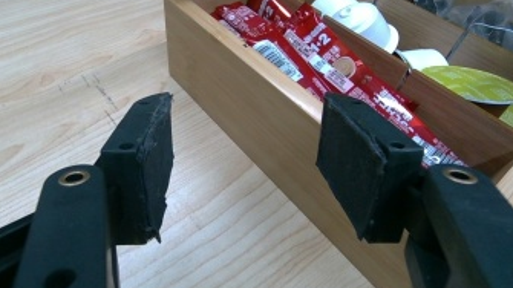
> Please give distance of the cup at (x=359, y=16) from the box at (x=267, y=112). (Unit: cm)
10.0 centimetres.
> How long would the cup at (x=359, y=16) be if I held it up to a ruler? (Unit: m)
0.043 metres.
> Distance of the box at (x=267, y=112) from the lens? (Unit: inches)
7.6 inches.
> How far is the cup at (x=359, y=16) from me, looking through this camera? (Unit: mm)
226 millimetres.
